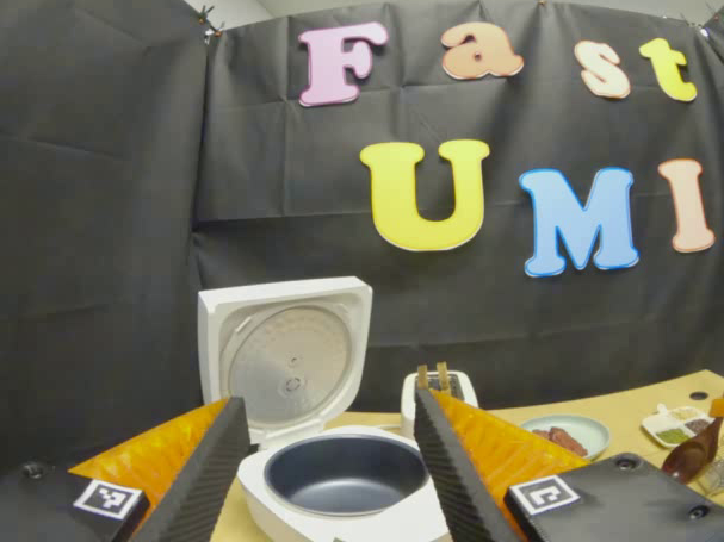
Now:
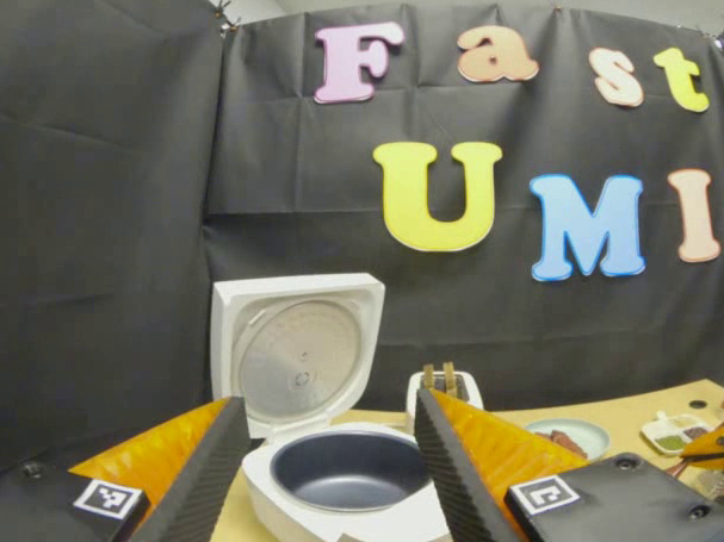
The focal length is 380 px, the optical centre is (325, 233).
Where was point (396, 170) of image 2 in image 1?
[383, 171]
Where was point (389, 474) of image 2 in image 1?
[385, 477]
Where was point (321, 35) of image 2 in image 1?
[304, 37]
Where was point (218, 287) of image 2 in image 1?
[203, 296]
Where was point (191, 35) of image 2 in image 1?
[174, 42]
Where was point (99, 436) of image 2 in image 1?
[96, 445]
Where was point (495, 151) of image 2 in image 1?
[482, 148]
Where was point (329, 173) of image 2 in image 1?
[317, 176]
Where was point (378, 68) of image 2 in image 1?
[362, 69]
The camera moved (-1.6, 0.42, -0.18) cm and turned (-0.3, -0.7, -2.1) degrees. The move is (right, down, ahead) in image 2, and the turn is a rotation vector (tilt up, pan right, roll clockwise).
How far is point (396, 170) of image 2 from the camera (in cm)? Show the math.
Same point in image 1: (383, 171)
Lens distortion: too large to triangulate
Depth ≈ 102.6 cm
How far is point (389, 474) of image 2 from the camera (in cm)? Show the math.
Same point in image 1: (385, 477)
Lens distortion: too large to triangulate
Depth ≈ 49.0 cm
